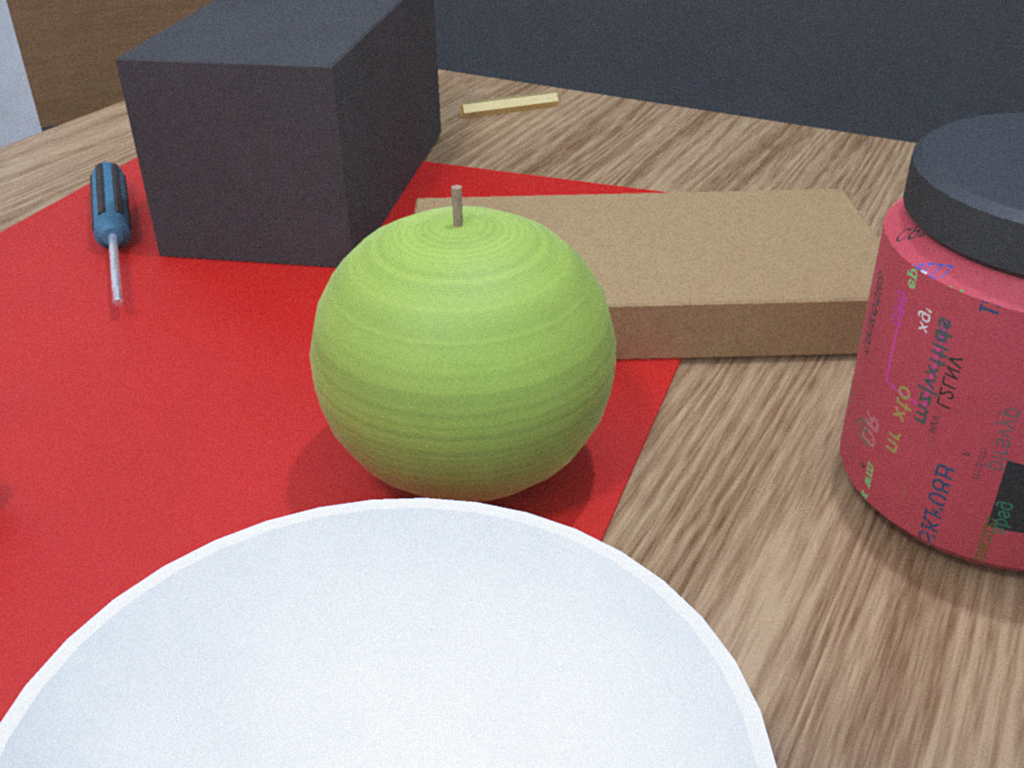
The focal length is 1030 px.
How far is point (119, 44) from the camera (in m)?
3.206
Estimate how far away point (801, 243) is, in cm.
36.9
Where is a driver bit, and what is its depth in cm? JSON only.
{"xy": [508, 104], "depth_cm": 55.8}
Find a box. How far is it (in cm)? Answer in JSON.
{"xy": [281, 124], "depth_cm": 37.5}
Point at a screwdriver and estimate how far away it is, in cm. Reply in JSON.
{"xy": [110, 216], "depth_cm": 41.5}
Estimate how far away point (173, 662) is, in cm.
20.2
